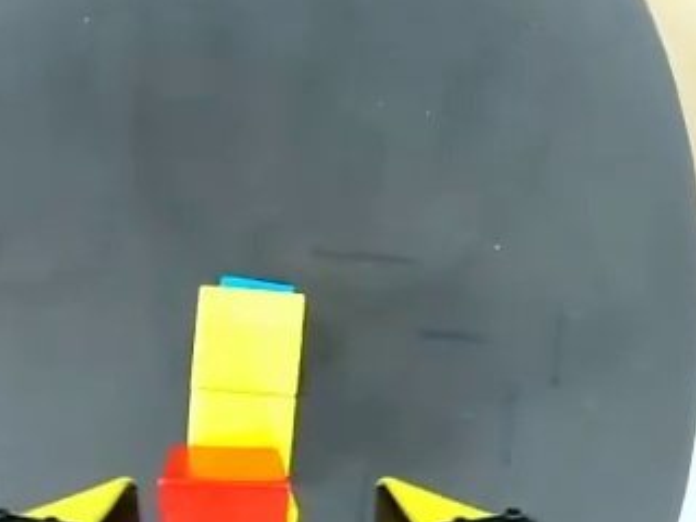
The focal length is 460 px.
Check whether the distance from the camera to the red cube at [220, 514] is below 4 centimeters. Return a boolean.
false

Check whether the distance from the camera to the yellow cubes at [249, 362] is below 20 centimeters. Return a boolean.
true

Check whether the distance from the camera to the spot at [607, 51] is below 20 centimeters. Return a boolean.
false

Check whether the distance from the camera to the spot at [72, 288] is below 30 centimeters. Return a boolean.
true

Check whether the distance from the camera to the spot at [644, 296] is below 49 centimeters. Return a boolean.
true

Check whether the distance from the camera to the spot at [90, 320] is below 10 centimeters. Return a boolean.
false

